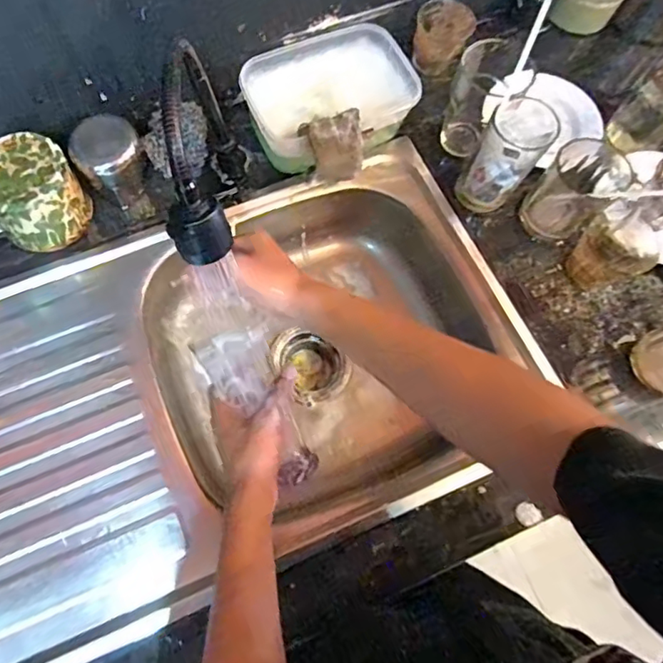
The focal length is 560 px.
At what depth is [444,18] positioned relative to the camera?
699 millimetres

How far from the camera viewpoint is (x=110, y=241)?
2.181 ft

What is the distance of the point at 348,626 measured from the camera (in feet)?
1.742

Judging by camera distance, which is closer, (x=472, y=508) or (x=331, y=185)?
(x=472, y=508)

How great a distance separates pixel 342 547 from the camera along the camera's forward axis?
584 mm

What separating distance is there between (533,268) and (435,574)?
1.176 feet

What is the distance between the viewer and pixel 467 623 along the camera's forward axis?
51.5 cm

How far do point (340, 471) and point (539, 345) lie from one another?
27.6 cm

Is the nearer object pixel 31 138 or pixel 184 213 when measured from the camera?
pixel 184 213

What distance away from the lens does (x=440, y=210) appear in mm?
695

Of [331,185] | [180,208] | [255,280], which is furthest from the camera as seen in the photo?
[331,185]

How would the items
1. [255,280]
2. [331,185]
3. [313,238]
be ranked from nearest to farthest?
[255,280] < [331,185] < [313,238]

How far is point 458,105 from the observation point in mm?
655

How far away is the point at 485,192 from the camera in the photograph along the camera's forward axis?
0.674 m

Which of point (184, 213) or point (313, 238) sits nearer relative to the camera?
point (184, 213)

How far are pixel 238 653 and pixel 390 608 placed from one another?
164 mm

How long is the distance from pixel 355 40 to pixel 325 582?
2.022 feet

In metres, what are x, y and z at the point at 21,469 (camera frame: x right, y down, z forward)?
(-0.327, 0.143, 0.569)

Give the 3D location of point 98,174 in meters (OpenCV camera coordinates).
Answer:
(-0.262, -0.178, 0.583)

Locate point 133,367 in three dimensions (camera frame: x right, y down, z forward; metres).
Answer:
(-0.218, 0.037, 0.594)

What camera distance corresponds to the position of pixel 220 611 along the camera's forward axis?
1.471 feet

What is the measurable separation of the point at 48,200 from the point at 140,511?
0.335 metres

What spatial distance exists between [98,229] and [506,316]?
0.496m
